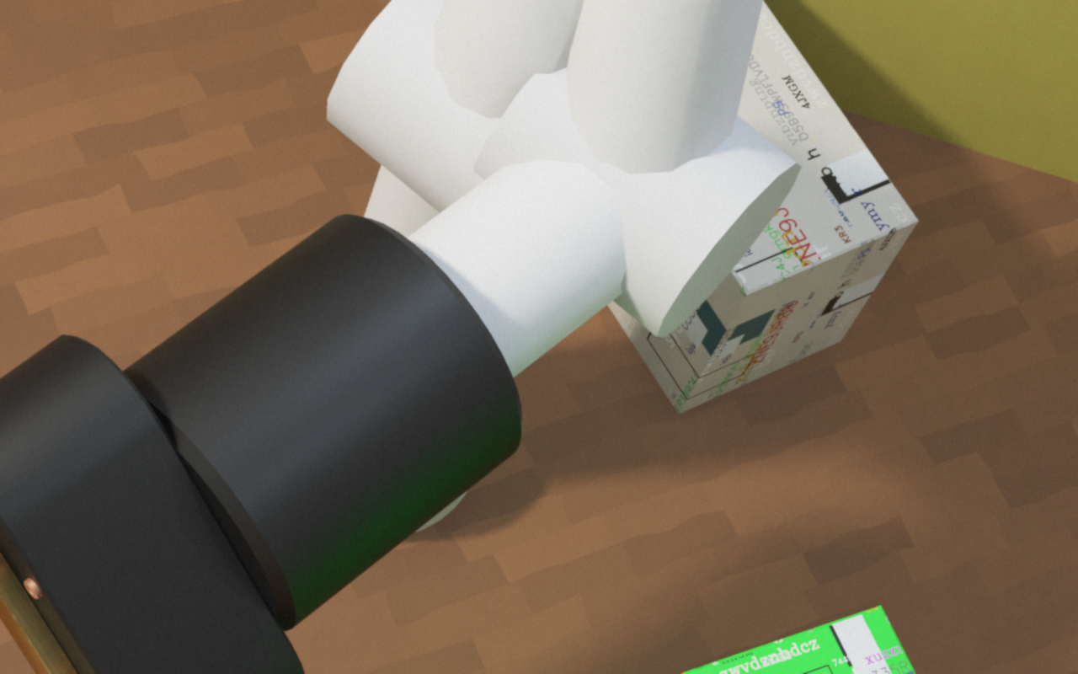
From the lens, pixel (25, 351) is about 89.0 cm away.
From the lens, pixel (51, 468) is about 62.7 cm away.
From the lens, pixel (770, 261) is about 87.5 cm away.
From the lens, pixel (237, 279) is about 92.1 cm away.
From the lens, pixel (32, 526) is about 62.6 cm away.
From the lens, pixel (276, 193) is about 94.1 cm away.
